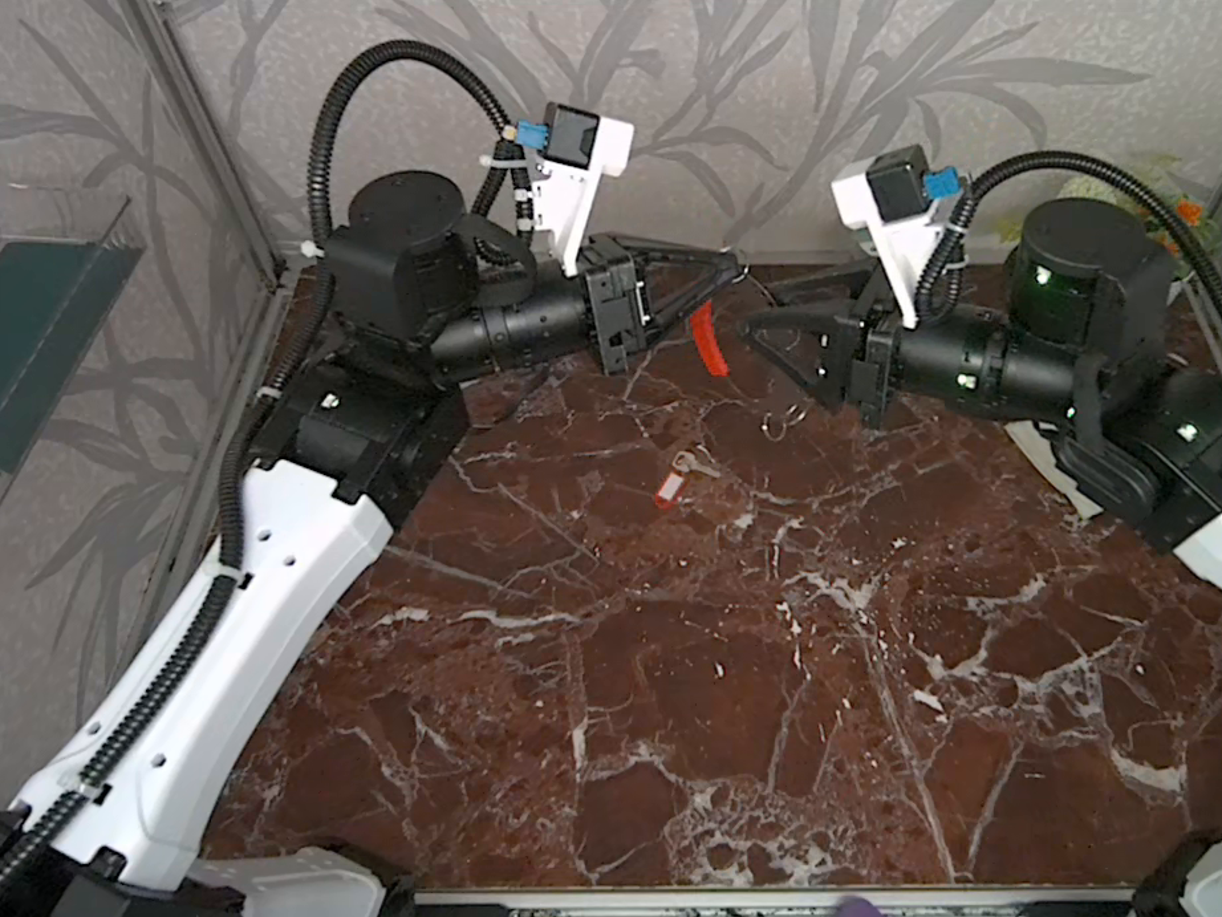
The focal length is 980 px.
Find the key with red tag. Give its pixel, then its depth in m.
(683, 465), 1.050 m
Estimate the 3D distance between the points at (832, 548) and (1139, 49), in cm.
63.9
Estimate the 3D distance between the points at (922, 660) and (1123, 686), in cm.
18.1
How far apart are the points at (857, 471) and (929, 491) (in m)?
0.078
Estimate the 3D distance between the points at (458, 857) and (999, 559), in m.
0.570
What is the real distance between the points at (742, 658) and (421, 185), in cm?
58.4
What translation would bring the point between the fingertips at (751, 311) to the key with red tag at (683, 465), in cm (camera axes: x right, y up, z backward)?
-4.6, -14.9, -44.2
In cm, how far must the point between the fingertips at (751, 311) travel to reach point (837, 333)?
8.0
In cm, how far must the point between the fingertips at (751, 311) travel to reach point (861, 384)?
10.0
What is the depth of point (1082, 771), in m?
0.849
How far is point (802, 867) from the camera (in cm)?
79.8
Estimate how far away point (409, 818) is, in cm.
82.2
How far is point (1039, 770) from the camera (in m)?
0.848
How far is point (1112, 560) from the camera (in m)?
0.976
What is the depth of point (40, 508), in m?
0.861
